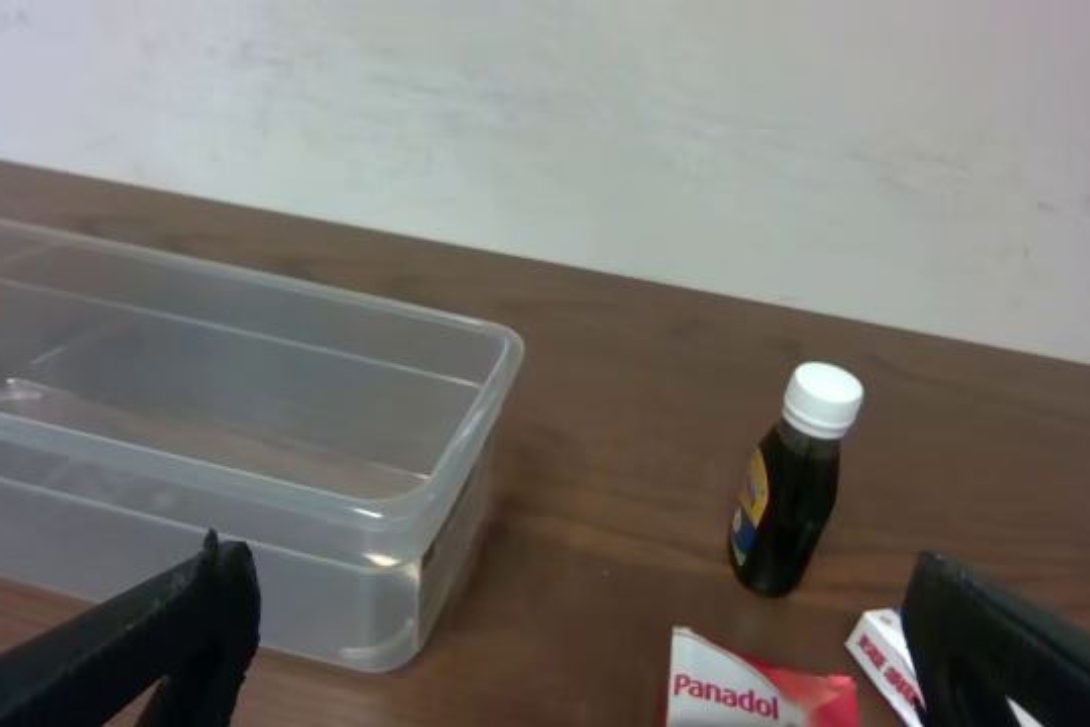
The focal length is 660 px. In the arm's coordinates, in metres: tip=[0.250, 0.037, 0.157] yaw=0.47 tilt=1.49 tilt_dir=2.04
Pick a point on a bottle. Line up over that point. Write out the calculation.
Bottle: at (790, 487)
Going straight down, the gripper lands: below the picture
Error right in the picture ≈ 0.100 m
Error up in the picture ≈ 0.159 m
Picture right, in the arm's axes = (cos(yaw), sin(yaw)) = (cos(0.47), sin(0.47)) = (0.892, 0.453)
Picture up, in the arm's axes = (-sin(yaw), cos(yaw)) = (-0.453, 0.892)
Move = error right · picture right + error up · picture up = 0.100 · (0.892, 0.453) + 0.159 · (-0.453, 0.892) = (0.017, 0.187) m
New position = tip + move = (0.250, 0.037) + (0.017, 0.187) = (0.267, 0.224) m
Length of the move = √(0.017² + 0.187²) = 0.188 m
Lined up before the move (within 0.02 m)? 0.188 ≥ 0.02, so no
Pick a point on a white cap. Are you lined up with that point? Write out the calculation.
White cap: at (824, 392)
Going straight down, the gripper lands: below the picture
Error right in the picture ≈ 0.105 m
Error up in the picture ≈ 0.164 m
Picture right, in the arm's axes = (cos(yaw), sin(yaw)) = (cos(0.47), sin(0.47)) = (0.892, 0.453)
Picture up, in the arm's axes = (-sin(yaw), cos(yaw)) = (-0.453, 0.892)
Move = error right · picture right + error up · picture up = 0.105 · (0.892, 0.453) + 0.164 · (-0.453, 0.892) = (0.019, 0.194) m
New position = tip + move = (0.250, 0.037) + (0.019, 0.194) = (0.269, 0.231) m
Length of the move = √(0.019² + 0.194²) = 0.195 m
Lined up (within 0.02 m)? 0.195 ≥ 0.02, so no
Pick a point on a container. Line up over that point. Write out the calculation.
Container: at (184, 394)
Going straight down, the gripper lands: below the picture
Error right in the picture ≈ -0.205 m
Error up in the picture ≈ 0.230 m
Picture right, in the arm's axes = (cos(yaw), sin(yaw)) = (cos(0.47), sin(0.47)) = (0.892, 0.453)
Picture up, in the arm's axes = (-sin(yaw), cos(yaw)) = (-0.453, 0.892)
Move = error right · picture right + error up · picture up = -0.205 · (0.892, 0.453) + 0.230 · (-0.453, 0.892) = (-0.287, 0.112) m
New position = tip + move = (0.250, 0.037) + (-0.287, 0.112) = (-0.037, 0.149) m
Length of the move = √((-0.287)² + 0.112²) = 0.308 m
Lined up before the move (within 0.02 m)? 0.308 ≥ 0.02, so no
